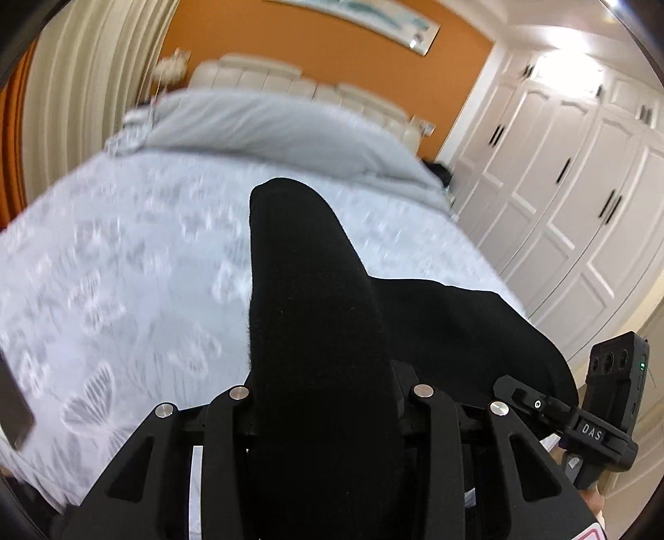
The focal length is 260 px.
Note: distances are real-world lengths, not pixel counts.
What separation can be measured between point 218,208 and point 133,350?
0.43 m

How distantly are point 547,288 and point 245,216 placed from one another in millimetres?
1707

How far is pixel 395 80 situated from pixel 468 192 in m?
1.19

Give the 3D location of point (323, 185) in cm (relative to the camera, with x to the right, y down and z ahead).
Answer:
(-4.2, -37.0, 96.8)

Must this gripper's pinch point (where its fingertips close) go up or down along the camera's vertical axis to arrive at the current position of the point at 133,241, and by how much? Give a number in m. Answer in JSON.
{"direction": "up", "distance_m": 0.113}

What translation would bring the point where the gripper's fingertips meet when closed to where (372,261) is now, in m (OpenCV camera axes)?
(0.101, -0.083, 0.543)

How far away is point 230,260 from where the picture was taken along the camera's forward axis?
48.0 cm

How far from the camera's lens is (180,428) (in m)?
0.06

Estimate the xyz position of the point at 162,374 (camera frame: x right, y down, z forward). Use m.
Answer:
(-0.226, 0.125, 0.270)

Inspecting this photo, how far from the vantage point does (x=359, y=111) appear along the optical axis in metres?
1.63

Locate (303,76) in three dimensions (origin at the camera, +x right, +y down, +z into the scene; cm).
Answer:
(-23.3, -158.9, 155.2)

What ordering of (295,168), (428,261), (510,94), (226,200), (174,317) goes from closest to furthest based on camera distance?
(174,317), (226,200), (428,261), (295,168), (510,94)

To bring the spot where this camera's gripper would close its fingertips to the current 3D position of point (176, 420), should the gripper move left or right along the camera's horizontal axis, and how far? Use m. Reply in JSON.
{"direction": "left", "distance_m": 0.050}

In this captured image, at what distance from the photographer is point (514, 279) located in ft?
4.90

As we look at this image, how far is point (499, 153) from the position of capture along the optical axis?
65.32 inches

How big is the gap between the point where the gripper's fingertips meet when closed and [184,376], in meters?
0.27

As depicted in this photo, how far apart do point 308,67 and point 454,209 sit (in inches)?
70.86

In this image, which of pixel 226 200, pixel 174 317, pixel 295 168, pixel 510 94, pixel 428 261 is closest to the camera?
pixel 174 317

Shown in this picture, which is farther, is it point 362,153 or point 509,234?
point 509,234

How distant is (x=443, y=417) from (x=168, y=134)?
3.595 ft

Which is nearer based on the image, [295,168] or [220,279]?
[220,279]

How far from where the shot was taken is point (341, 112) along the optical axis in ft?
4.79

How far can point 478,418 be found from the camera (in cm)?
6.8

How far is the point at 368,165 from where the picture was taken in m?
1.10

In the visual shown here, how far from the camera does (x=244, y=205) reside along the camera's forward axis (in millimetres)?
651

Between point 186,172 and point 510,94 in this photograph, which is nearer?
point 186,172

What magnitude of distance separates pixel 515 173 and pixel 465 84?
3.526 ft
